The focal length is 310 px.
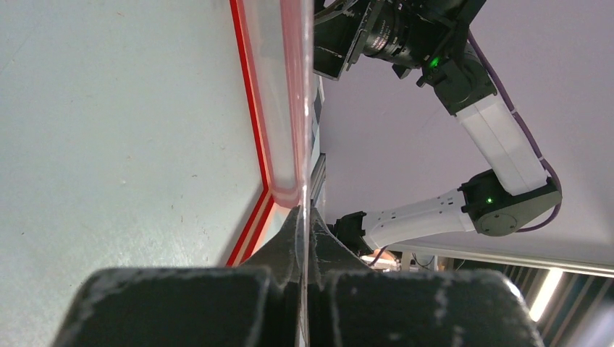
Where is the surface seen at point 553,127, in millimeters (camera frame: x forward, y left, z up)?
(749, -593, 113)

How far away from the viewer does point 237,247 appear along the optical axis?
0.35 m

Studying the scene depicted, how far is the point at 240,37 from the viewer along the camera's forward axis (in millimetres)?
322

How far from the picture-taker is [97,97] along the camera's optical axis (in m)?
0.17

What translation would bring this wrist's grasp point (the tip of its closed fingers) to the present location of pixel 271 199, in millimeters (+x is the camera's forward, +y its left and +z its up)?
(298, 52, -18)

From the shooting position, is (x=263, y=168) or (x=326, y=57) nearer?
(x=326, y=57)

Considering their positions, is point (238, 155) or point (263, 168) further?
point (263, 168)

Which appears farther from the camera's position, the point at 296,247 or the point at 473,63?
the point at 473,63

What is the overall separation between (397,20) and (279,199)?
0.907 ft

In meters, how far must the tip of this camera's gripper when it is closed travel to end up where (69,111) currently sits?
0.12

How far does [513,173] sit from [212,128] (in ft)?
1.35

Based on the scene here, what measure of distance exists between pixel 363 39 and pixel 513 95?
1.989 feet

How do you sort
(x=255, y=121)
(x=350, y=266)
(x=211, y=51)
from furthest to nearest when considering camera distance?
(x=255, y=121), (x=211, y=51), (x=350, y=266)

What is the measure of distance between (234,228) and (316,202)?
1.590 ft

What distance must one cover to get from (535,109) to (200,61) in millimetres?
795

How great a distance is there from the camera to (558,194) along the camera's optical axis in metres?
0.44

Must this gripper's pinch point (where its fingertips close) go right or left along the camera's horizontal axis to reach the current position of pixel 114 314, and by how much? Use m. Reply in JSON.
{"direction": "left", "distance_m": 0.018}

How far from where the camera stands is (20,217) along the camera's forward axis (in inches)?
5.20

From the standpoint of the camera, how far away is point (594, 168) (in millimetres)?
779

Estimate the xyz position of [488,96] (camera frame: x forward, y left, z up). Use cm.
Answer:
(37.5, -21.7, 9.4)

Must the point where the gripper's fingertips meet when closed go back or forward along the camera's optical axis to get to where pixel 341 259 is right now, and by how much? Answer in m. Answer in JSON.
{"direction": "back", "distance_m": 0.066}

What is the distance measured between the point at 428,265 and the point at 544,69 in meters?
0.76

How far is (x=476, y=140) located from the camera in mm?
419

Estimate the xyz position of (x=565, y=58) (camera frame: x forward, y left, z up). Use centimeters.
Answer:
(67.3, -56.0, 25.3)

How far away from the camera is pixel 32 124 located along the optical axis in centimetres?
13.4

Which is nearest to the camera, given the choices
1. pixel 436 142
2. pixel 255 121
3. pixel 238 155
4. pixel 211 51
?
pixel 211 51

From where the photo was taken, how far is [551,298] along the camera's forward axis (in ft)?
8.70
